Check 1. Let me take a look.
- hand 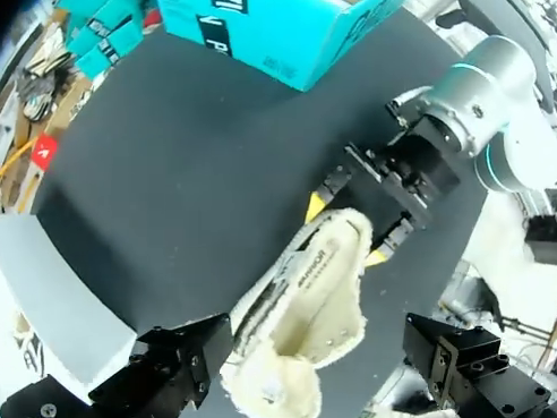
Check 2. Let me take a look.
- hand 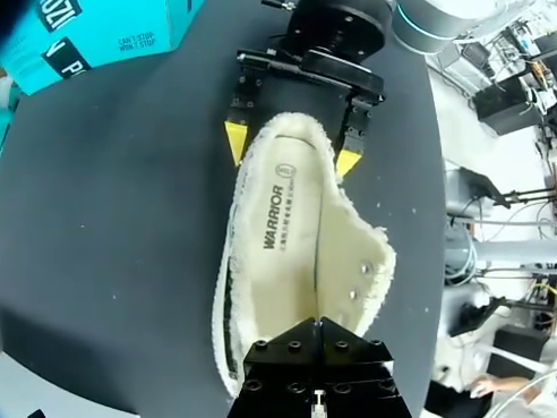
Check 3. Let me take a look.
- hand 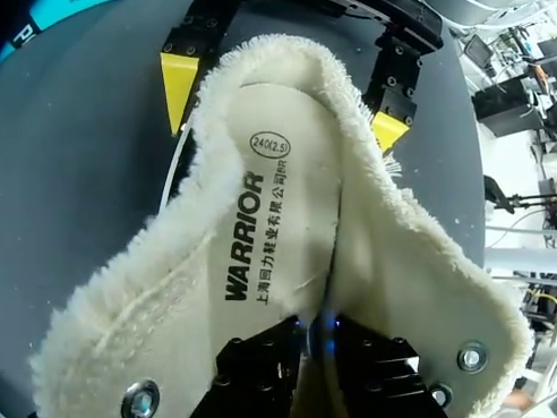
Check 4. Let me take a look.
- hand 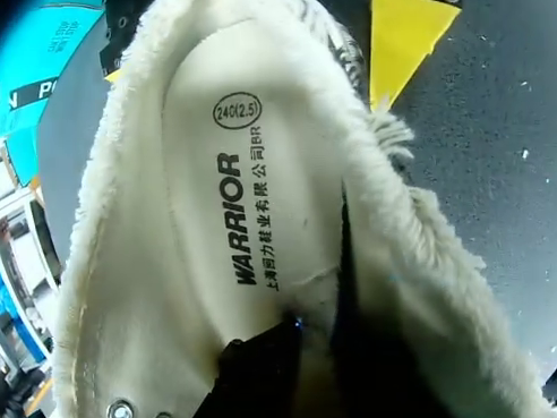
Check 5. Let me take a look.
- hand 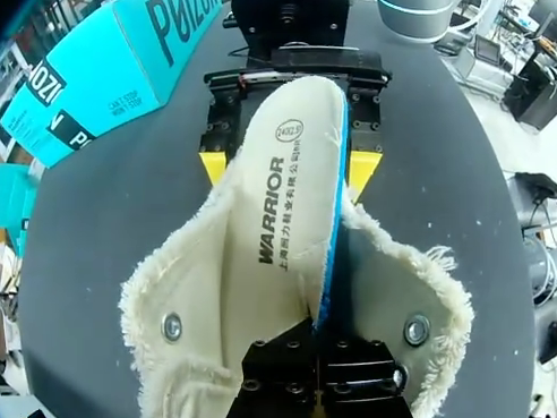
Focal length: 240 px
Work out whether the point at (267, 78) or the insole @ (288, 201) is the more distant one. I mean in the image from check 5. The point at (267, 78).
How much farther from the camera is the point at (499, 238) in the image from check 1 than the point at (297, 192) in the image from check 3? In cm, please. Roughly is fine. 112 centimeters.
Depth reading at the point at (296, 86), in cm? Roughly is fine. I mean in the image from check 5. 13 centimeters.
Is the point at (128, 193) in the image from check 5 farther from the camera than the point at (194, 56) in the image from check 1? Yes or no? No.
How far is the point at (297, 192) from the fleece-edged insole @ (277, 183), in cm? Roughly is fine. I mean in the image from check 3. 1 centimeter.
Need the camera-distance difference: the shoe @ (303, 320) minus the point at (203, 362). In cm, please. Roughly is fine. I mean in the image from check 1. 19 centimeters.
